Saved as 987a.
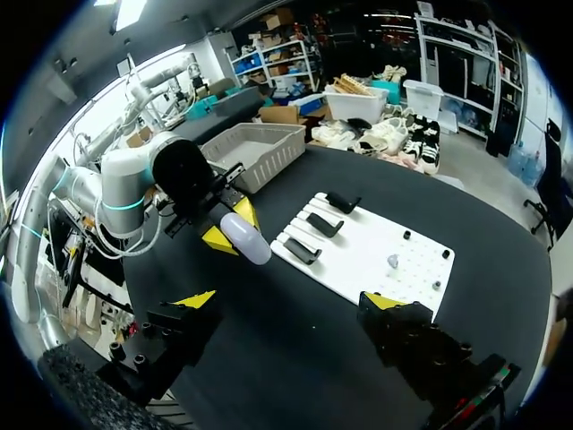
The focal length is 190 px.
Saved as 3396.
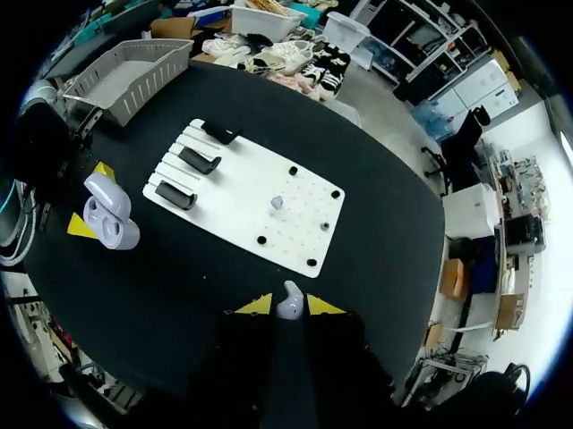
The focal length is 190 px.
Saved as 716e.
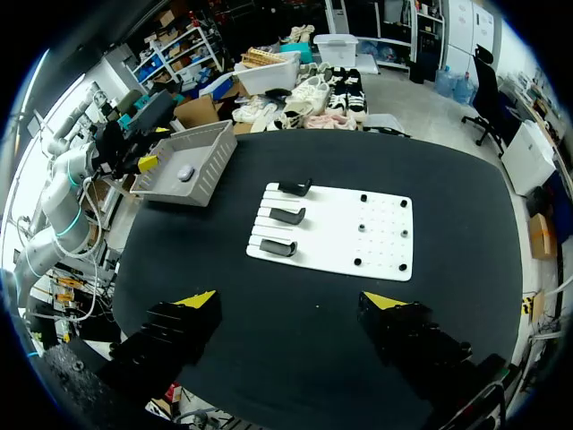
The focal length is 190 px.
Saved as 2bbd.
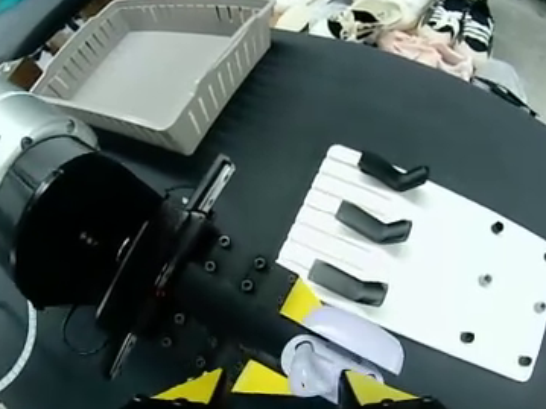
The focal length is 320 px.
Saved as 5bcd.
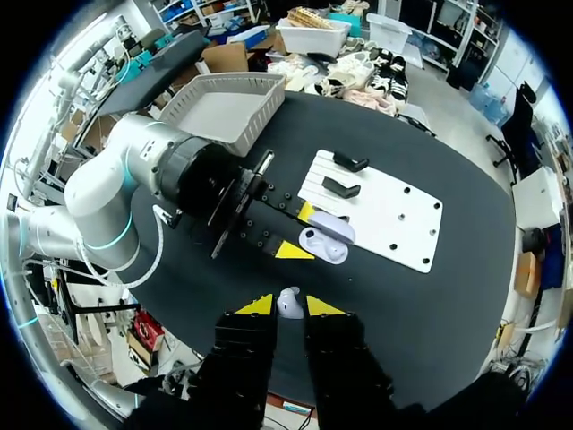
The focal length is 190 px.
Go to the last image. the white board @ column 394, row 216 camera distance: 32.1cm
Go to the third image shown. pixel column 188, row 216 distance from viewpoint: 43.2cm
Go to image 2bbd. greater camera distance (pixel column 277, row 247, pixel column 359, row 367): Pixel column 277, row 247
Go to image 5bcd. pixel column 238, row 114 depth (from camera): 43.8cm
